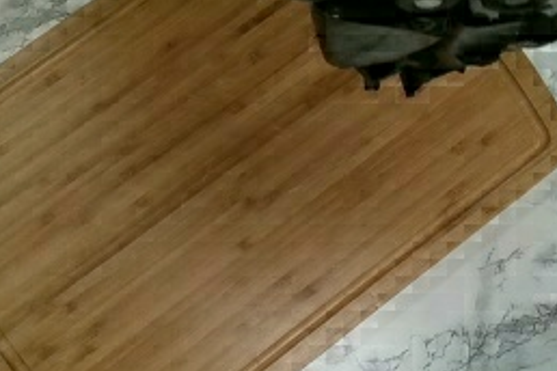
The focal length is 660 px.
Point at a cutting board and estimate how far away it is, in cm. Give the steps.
Pixel: (219, 216)
Edges: (94, 1), (343, 332)
Size in the image = √((343 - 94)² + (332 - 1)²) = 414 px
True size ≈ 29.2 cm
Depth = focal length · true size / size in the image = 660 · 29.2 / 414 = 46.6 cm
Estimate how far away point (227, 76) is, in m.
0.469
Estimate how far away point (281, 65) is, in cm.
47.0
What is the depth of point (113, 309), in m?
0.442
